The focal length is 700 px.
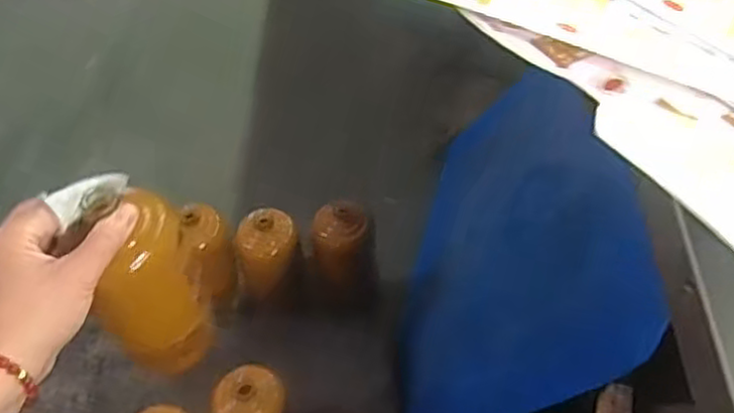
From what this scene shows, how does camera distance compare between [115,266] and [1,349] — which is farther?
[115,266]

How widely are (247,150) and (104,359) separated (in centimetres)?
49.5

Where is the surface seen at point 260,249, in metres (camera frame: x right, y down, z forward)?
(-0.139, 0.056, 0.914)

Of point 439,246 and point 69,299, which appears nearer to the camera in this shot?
point 69,299

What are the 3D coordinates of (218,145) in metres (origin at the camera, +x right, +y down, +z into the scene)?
(-0.288, -0.118, 1.353)

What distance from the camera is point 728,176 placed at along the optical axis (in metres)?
0.314

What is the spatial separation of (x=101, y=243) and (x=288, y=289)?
54.7 cm

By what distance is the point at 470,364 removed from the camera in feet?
2.883

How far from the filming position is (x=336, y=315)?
3.209 ft

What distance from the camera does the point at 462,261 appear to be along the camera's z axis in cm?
101.5

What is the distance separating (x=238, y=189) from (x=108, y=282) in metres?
0.837

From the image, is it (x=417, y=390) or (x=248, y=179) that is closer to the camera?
(x=417, y=390)

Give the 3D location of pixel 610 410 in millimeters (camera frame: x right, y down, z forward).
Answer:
(207, 173, 594)

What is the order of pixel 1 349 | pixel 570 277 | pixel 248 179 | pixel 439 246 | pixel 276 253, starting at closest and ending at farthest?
pixel 1 349, pixel 570 277, pixel 276 253, pixel 439 246, pixel 248 179

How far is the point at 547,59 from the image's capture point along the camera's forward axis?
1.165ft

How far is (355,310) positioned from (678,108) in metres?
0.694

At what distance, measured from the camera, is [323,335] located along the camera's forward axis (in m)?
0.970

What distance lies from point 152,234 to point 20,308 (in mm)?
107

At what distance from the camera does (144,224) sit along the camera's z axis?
0.481m

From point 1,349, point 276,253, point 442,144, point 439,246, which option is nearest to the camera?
point 1,349

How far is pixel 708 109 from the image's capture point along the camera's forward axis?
0.339 metres

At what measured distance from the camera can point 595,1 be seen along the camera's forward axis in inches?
14.80
